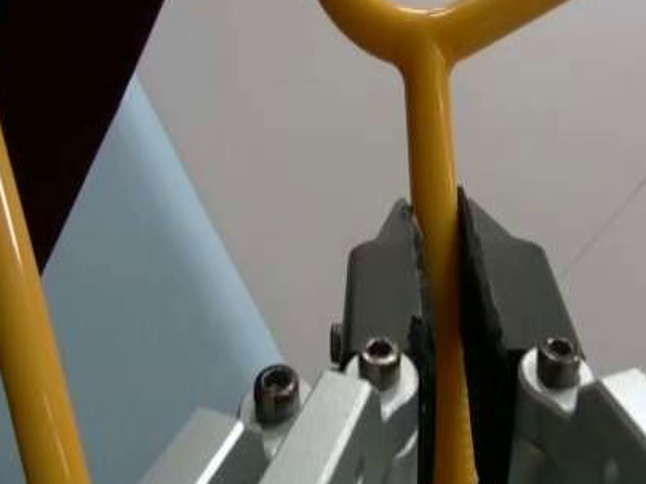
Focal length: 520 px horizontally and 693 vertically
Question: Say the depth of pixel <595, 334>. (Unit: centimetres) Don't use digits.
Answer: Fifty-four centimetres.

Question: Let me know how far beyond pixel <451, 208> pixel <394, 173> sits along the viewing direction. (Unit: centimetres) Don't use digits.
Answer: Fifty-four centimetres.

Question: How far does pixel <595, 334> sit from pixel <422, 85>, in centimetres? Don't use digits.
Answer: Fifty-two centimetres.

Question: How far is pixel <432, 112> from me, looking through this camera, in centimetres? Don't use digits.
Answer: Twelve centimetres.

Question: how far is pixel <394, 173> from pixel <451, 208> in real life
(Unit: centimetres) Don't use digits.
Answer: Fifty-five centimetres.

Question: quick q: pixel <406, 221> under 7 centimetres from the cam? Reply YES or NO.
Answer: NO.

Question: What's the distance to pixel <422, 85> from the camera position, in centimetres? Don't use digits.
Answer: Twelve centimetres.

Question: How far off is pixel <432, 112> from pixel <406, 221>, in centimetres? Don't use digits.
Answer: Two centimetres.

